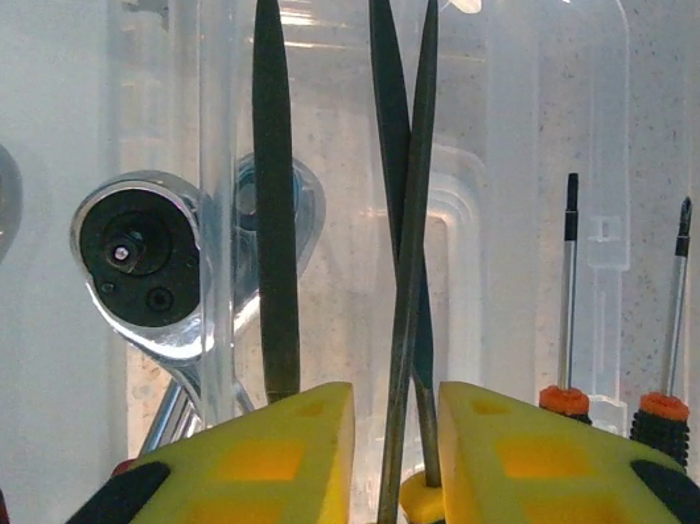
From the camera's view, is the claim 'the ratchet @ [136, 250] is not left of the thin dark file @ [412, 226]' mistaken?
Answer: yes
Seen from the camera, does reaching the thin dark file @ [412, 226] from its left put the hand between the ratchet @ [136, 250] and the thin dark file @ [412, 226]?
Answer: yes
